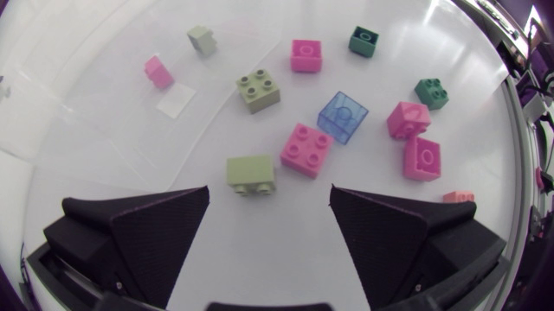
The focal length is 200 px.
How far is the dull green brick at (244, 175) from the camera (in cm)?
13.3
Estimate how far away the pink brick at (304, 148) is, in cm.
14.8
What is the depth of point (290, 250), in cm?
13.2
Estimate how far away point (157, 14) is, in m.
0.334
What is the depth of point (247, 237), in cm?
14.0
